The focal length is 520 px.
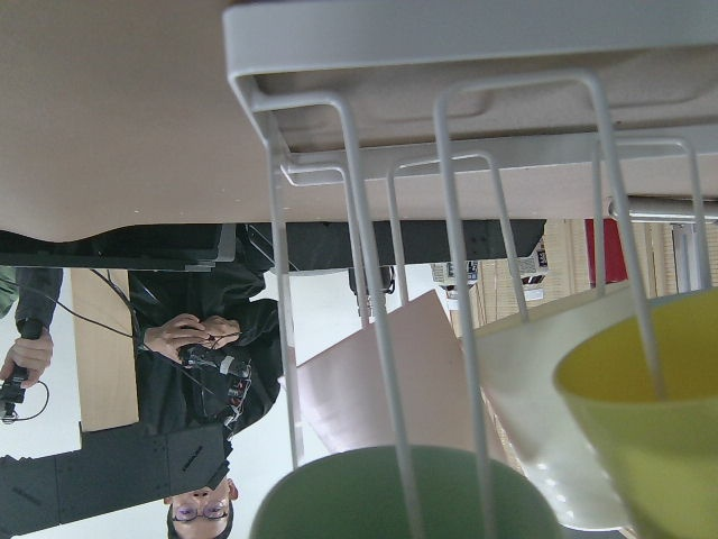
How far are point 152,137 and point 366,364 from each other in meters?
0.118

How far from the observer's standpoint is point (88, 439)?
3.018ft

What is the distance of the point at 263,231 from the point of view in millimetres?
486

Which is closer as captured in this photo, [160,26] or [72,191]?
[160,26]

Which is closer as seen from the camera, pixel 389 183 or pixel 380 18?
pixel 380 18

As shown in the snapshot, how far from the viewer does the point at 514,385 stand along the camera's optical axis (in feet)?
0.647

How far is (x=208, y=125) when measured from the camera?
18.9 centimetres

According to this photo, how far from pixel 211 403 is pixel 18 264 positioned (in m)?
0.859

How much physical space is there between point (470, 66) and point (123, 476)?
1.010 m

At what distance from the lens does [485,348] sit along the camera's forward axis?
0.667 feet

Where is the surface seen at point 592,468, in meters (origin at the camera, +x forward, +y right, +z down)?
(0.187, 0.084, 0.070)

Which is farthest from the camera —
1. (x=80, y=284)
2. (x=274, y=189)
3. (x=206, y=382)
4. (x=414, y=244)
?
(x=206, y=382)

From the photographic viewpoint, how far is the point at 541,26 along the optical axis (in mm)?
109

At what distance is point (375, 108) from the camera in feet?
0.599

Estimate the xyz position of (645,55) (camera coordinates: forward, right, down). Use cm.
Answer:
(15.4, 8.5, -6.4)

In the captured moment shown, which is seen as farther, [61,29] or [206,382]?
[206,382]

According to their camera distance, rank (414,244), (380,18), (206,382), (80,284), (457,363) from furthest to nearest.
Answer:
1. (206,382)
2. (80,284)
3. (414,244)
4. (457,363)
5. (380,18)

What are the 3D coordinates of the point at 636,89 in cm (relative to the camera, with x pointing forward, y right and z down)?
(18.5, 9.9, -6.5)

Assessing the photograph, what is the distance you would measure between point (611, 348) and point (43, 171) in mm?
238

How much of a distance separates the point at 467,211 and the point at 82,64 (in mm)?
421

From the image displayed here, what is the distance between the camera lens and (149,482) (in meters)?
0.962

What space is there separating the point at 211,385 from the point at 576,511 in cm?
113.6

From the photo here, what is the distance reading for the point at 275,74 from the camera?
5.62 inches
